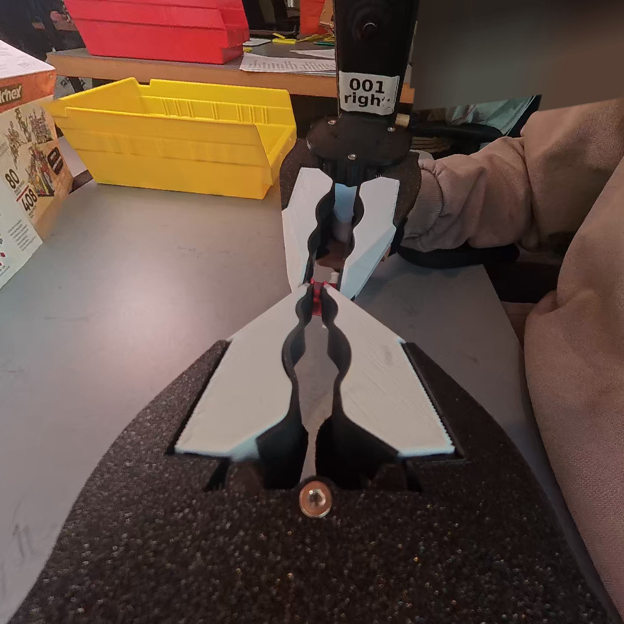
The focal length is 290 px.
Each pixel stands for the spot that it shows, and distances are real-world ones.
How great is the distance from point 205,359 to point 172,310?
0.22 meters

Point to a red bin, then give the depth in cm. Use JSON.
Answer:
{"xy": [157, 32], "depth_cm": 56.0}

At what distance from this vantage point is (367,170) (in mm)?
199

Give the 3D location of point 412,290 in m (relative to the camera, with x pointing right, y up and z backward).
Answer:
(0.110, 0.023, -0.312)

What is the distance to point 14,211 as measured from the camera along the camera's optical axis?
0.32 m

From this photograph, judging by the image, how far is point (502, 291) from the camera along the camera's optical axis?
330 millimetres

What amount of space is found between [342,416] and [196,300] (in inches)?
10.10

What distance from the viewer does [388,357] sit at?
90 millimetres

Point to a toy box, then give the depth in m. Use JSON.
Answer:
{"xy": [14, 161], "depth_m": 0.328}

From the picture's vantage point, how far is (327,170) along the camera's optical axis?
204 mm

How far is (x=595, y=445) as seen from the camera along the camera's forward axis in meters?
0.17

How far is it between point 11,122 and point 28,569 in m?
0.43

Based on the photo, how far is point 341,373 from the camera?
10.6 centimetres

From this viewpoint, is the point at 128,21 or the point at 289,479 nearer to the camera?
the point at 289,479

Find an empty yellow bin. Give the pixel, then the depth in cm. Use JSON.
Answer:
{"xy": [172, 150], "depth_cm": 40.4}

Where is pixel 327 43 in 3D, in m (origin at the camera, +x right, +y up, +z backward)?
(0.054, 0.921, -1.006)

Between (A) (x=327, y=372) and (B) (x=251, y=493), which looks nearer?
(B) (x=251, y=493)

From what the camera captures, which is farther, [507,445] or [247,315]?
[247,315]

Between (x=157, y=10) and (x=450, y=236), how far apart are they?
66.7 centimetres

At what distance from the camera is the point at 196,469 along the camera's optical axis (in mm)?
60
